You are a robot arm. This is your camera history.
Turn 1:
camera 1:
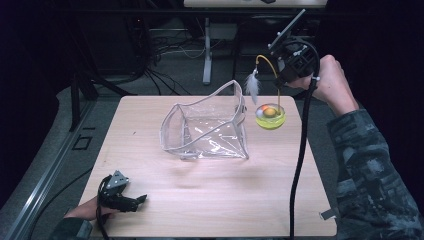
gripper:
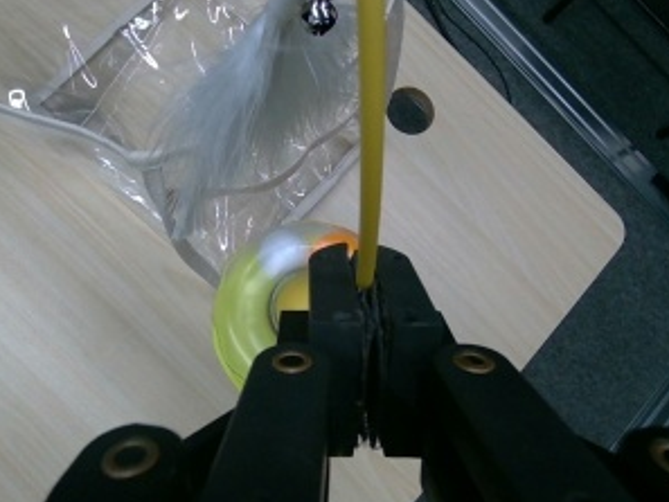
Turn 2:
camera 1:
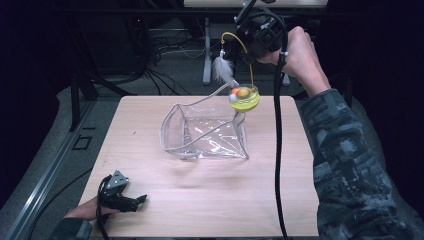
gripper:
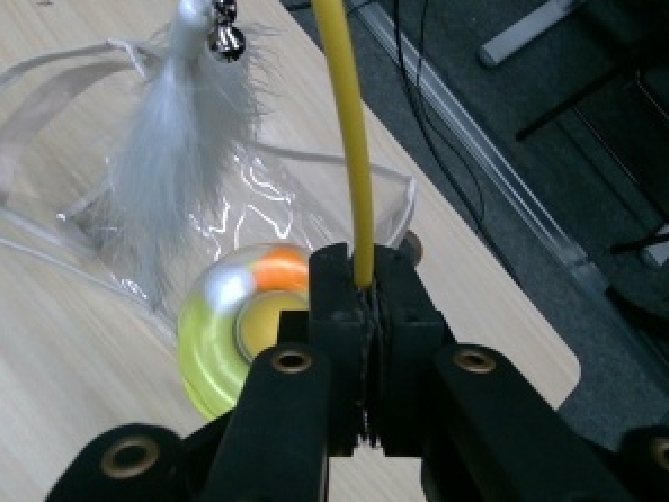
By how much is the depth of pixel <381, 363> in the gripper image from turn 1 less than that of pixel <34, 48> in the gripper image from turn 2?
401 millimeters

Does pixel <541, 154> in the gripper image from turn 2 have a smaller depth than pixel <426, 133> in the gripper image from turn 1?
Nope

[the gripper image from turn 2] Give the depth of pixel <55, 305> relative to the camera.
437 millimeters

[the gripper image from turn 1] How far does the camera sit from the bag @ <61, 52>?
428 millimeters

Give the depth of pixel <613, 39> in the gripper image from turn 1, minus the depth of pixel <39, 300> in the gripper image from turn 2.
891 millimeters

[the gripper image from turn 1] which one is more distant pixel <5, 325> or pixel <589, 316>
Pixel <589, 316>

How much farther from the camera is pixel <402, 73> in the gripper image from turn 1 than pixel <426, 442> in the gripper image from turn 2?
415 millimeters

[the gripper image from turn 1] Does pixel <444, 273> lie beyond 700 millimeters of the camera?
Nope

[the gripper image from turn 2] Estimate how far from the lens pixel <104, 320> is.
446 millimeters

